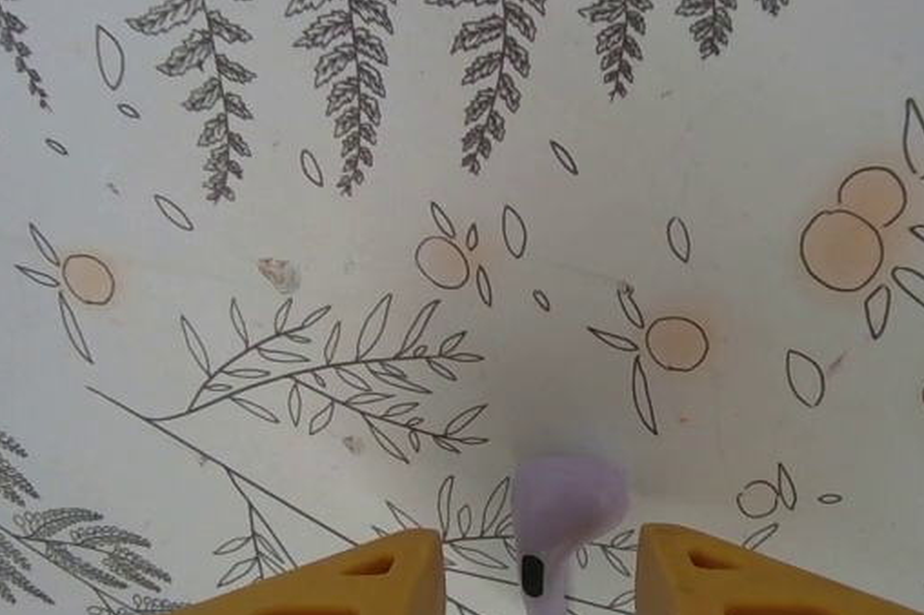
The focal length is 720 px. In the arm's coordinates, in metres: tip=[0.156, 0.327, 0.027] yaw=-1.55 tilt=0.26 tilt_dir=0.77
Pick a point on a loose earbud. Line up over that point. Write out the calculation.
Loose earbud: at (570, 504)
Where the gripper would land: (553, 520)
Error right in the picture ≈ 0.002 m
Error up in the picture ≈ 0.002 m
Picture right, in the arm's axes = (cos(yaw), sin(yaw)) = (cos(-1.55), sin(-1.55)) = (0.021, -1.000)
Picture up, in the arm's axes = (-sin(yaw), cos(yaw)) = (1.000, 0.021)
Move = error right · picture right + error up · picture up = 0.002 · (0.021, -1.000) + 0.002 · (1.000, 0.021) = (0.002, -0.002) m
Goal = tip + move = (0.156, 0.327) + (0.002, -0.002) = (0.158, 0.325) m
Length of the move = √(0.002² + (-0.002)²) = 0.003 m
Already lined up (within 0.02 m)? 0.003 < 0.02, so yes
